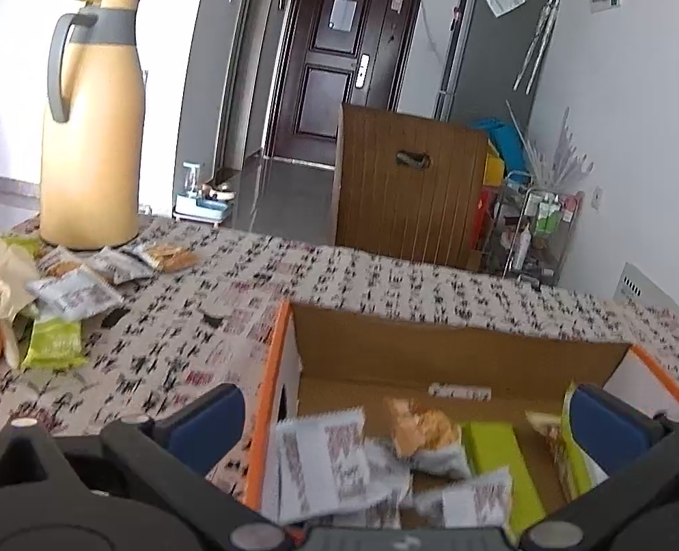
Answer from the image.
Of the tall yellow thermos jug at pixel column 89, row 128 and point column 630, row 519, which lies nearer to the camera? point column 630, row 519
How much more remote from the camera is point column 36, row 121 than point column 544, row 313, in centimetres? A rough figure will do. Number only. 201
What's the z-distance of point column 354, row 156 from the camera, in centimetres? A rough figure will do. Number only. 119
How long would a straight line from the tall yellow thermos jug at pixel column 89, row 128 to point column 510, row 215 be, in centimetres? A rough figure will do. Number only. 206
